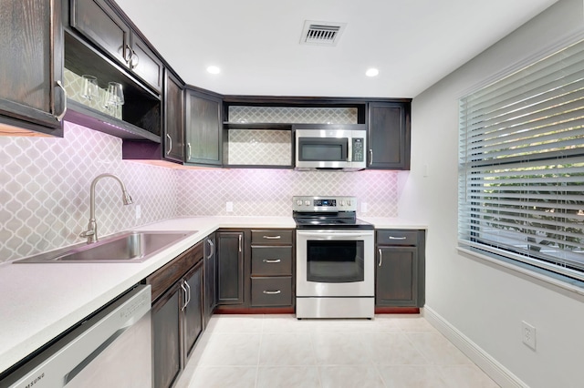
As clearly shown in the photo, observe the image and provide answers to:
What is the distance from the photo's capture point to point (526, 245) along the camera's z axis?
5.05 ft

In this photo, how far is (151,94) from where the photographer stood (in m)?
1.86

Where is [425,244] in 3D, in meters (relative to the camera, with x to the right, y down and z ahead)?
(1.35, 0.51, 2.55)

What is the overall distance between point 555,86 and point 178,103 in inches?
104

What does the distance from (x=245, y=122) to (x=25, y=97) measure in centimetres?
212

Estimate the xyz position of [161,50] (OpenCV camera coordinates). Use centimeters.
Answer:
(-96, -106, 186)

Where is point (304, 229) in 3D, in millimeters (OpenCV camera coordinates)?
(122, 358, 2508)

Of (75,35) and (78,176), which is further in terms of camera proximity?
(78,176)

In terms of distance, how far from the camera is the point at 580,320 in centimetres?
122

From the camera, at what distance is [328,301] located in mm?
2486

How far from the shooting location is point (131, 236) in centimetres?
188

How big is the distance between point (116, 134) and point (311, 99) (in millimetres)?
1875

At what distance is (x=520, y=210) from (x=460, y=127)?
2.71 ft

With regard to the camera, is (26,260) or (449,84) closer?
(26,260)

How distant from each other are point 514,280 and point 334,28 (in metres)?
1.94

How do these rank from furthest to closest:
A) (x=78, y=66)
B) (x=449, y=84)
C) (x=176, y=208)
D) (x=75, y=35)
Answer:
(x=176, y=208)
(x=449, y=84)
(x=78, y=66)
(x=75, y=35)

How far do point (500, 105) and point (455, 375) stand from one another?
1.89m

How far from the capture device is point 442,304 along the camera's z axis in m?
2.29

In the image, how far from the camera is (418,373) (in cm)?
177

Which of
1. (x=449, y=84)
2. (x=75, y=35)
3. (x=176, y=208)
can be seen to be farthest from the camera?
(x=176, y=208)

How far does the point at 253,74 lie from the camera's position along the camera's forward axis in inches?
88.2

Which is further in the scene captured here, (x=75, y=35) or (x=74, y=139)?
(x=74, y=139)

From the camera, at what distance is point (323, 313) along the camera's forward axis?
248cm
